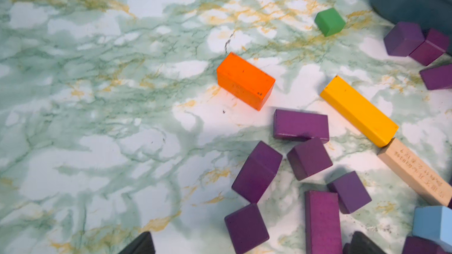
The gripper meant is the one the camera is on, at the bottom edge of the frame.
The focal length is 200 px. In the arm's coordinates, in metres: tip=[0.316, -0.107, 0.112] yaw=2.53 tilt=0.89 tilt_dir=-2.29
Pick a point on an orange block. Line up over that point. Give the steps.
Orange block: at (243, 79)
Where the gripper would land: (236, 233)
Offset right in the image ≈ 0.004 m
Offset up in the image ≈ 0.139 m
Image right, in the arm's axes = (cos(yaw), sin(yaw)) = (cos(2.53), sin(2.53)) = (-0.819, 0.574)
Image up, in the arm's axes = (-sin(yaw), cos(yaw)) = (-0.574, -0.819)
Move = offset right × image right + offset up × image up = 0.004 × (-0.819, 0.574) + 0.139 × (-0.574, -0.819) = (-0.083, -0.112) m
New position = tip + move = (0.316, -0.107) + (-0.083, -0.112) = (0.233, -0.219) m
Distance to move = √((-0.083)² + (-0.112)²) = 0.139 m
Lined up before moving (within 0.02 m)? 0.139 ≥ 0.02, so no
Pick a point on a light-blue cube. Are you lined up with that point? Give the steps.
Light-blue cube: at (440, 224)
Where the gripper would land: (236, 233)
Offset right in the image ≈ 0.185 m
Offset up in the image ≈ 0.004 m
Image right, in the arm's axes = (cos(yaw), sin(yaw)) = (cos(2.53), sin(2.53)) = (-0.819, 0.574)
Image up, in the arm's axes = (-sin(yaw), cos(yaw)) = (-0.574, -0.819)
Move = offset right × image right + offset up × image up = 0.185 × (-0.819, 0.574) + 0.004 × (-0.574, -0.819) = (-0.154, 0.103) m
New position = tip + move = (0.316, -0.107) + (-0.154, 0.103) = (0.162, -0.004) m
Distance to move = √((-0.154)² + 0.103²) = 0.185 m
Lined up (within 0.02 m)? 0.185 ≥ 0.02, so no
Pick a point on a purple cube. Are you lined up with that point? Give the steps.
Purple cube: at (308, 157)
Where the gripper would land: (236, 233)
Offset right in the image ≈ 0.068 m
Offset up in the image ≈ 0.061 m
Image right, in the arm's axes = (cos(yaw), sin(yaw)) = (cos(2.53), sin(2.53)) = (-0.819, 0.574)
Image up, in the arm's axes = (-sin(yaw), cos(yaw)) = (-0.574, -0.819)
Move = offset right × image right + offset up × image up = 0.068 × (-0.819, 0.574) + 0.061 × (-0.574, -0.819) = (-0.091, -0.011) m
New position = tip + move = (0.316, -0.107) + (-0.091, -0.011) = (0.225, -0.118) m
Distance to move = √((-0.091)² + (-0.011)²) = 0.092 m
Lined up (within 0.02 m)? 0.092 ≥ 0.02, so no
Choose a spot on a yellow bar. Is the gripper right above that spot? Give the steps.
Yellow bar: at (352, 105)
Where the gripper would land: (236, 233)
Offset right in the image ≈ 0.135 m
Offset up in the image ≈ 0.125 m
Image right, in the arm's axes = (cos(yaw), sin(yaw)) = (cos(2.53), sin(2.53)) = (-0.819, 0.574)
Image up, in the arm's axes = (-sin(yaw), cos(yaw)) = (-0.574, -0.819)
Move = offset right × image right + offset up × image up = 0.135 × (-0.819, 0.574) + 0.125 × (-0.574, -0.819) = (-0.182, -0.025) m
New position = tip + move = (0.316, -0.107) + (-0.182, -0.025) = (0.134, -0.132) m
Distance to move = √((-0.182)² + (-0.025)²) = 0.184 m
Lined up (within 0.02 m)? 0.184 ≥ 0.02, so no
